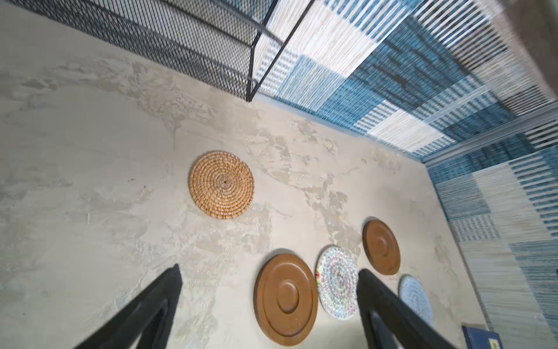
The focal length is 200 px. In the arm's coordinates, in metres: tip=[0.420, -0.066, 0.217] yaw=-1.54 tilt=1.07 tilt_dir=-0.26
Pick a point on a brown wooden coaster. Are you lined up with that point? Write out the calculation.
Brown wooden coaster: at (285, 291)
Going straight down, the gripper lands at: (197, 286)
Error right in the picture ≈ 0.128 m
Error up in the picture ≈ -0.005 m
Picture right, in the arm's axes = (cos(yaw), sin(yaw)) = (cos(-1.54), sin(-1.54)) = (0.031, -1.000)
Picture up, in the arm's axes = (-sin(yaw), cos(yaw)) = (1.000, 0.031)
Move = error right · picture right + error up · picture up = 0.128 · (0.031, -1.000) + (-0.005) · (1.000, 0.031) = (-0.001, -0.128) m
New position = tip + move = (0.420, -0.066) + (-0.001, -0.128) = (0.419, -0.194) m
Distance to move = √((-0.001)² + (-0.128)²) = 0.128 m
Lined up (within 0.02 m)? 0.128 ≥ 0.02, so no
